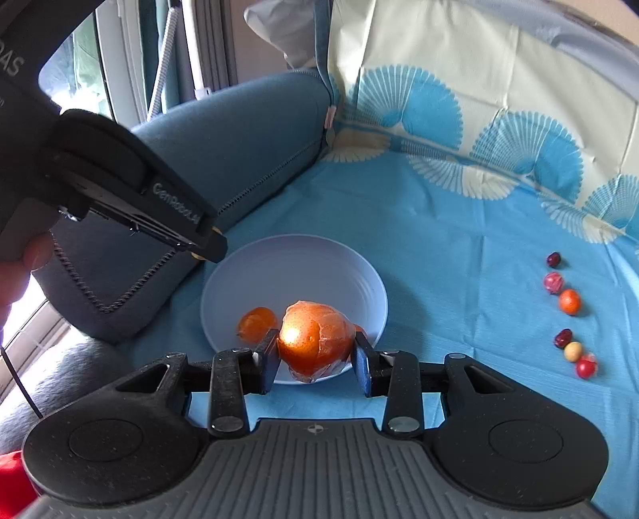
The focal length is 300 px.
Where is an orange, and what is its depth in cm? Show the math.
Pixel: (260, 319)
Edge pixels: (240, 338), (272, 311)
Size in pixels = √((272 - 240)² + (338 - 311)²) = 42 px
Real size ≈ 4.2 cm
Distance from the camera = focal length · real size / size in pixels = 300 · 4.2 / 42 = 30.0 cm
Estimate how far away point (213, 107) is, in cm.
39.6
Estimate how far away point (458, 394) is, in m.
0.070
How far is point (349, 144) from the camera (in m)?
0.639
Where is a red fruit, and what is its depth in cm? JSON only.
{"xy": [564, 335], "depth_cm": 27.5}
